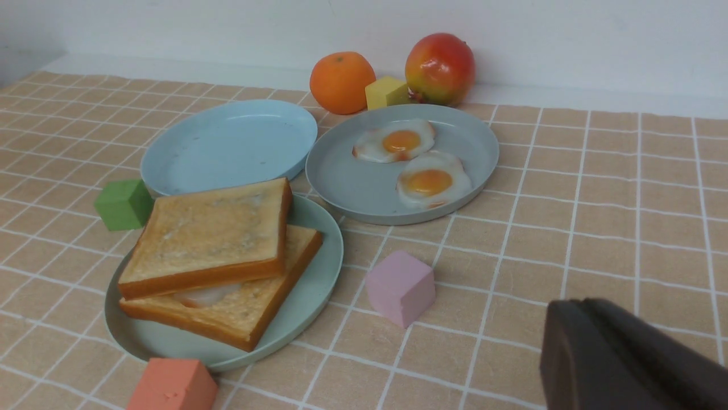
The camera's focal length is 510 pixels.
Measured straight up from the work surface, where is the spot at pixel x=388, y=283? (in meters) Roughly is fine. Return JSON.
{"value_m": 0.03}
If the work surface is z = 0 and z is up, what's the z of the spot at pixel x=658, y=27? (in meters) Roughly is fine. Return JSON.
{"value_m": 0.07}
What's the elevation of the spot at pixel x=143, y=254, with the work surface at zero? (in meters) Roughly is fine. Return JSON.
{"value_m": 0.05}
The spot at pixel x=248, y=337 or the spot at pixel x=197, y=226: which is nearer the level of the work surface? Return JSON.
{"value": "spot at pixel x=248, y=337"}
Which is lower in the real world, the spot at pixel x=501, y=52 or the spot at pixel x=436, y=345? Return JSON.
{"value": "spot at pixel x=436, y=345"}
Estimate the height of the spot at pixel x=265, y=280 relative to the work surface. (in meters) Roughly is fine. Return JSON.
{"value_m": 0.02}
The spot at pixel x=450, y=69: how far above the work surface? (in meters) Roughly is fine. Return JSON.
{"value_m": 0.05}
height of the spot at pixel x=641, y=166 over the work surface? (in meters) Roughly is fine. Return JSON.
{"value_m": 0.00}
